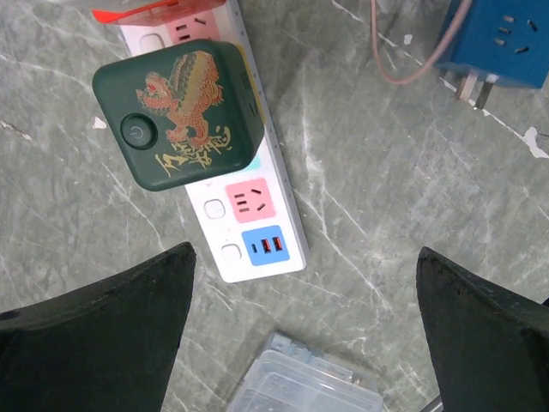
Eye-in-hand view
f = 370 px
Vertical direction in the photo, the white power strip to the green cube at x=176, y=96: up.
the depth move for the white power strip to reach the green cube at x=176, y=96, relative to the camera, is closer
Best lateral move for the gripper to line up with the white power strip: left.
